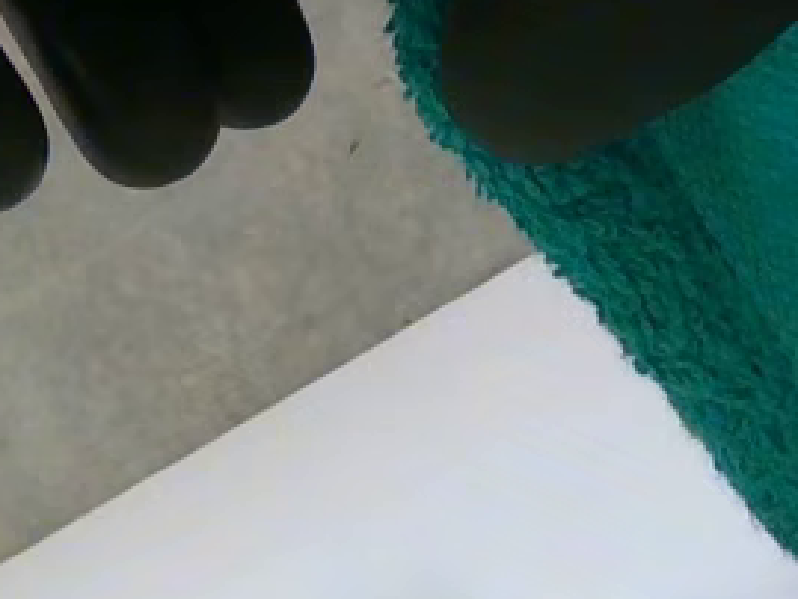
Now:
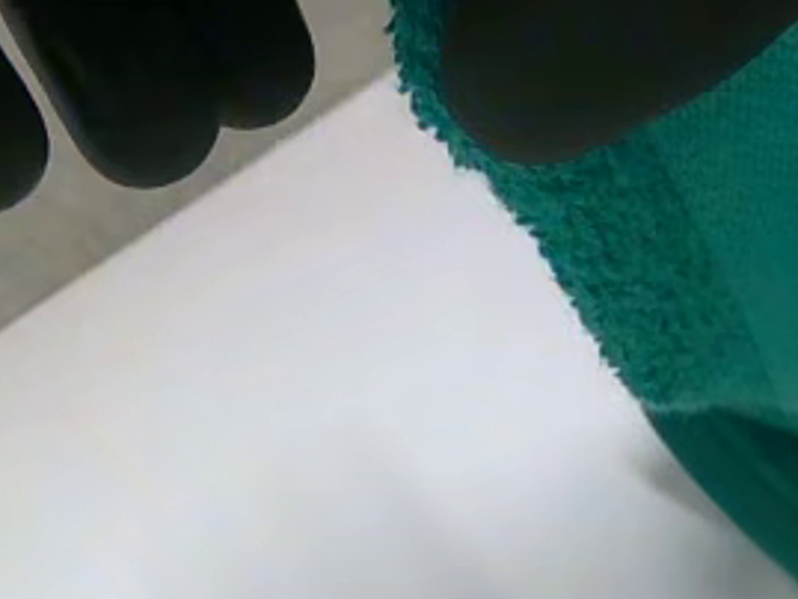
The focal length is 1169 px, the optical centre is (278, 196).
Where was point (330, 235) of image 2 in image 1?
[524, 404]
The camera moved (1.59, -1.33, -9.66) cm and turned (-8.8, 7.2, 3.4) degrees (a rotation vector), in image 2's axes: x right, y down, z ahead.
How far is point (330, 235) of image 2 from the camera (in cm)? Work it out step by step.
Match in image 1: (524, 404)
Lens distortion: small
Corrected for the turn = (524, 404) rotated by (8.8, -7.2, -3.4) degrees = (377, 210)
Parallax in x = 377 − 330 = 47 px
Pixels from centre = 377 − 278 = 99 px
Depth = (focal length × move right − pixels from centre × move ahead) / parallax = (1169 × 1.59 − 99 × (-9.66)) / 47 = (1858.71 − (-956.34)) / 47 = 2815.05 / 47 = 59.9 cm
